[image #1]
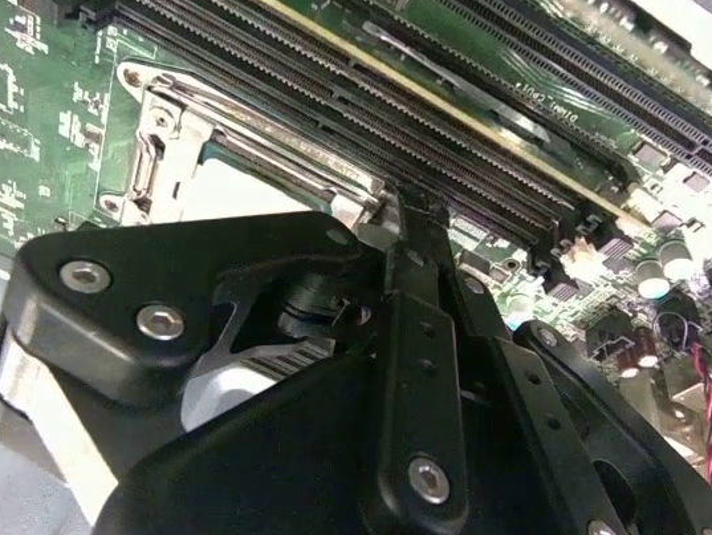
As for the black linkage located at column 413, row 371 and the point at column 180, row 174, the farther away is the point at column 180, row 174.
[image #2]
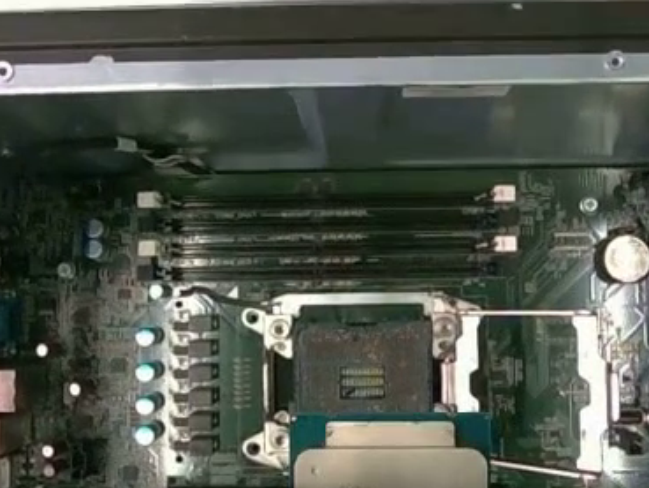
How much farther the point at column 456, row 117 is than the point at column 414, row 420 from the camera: 6.7 cm.
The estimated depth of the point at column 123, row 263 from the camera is 30.7 cm.
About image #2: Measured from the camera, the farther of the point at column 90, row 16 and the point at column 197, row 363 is the point at column 197, row 363.
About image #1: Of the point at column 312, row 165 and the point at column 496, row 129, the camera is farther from the point at column 312, row 165.
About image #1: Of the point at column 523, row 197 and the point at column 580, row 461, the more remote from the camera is the point at column 523, row 197.
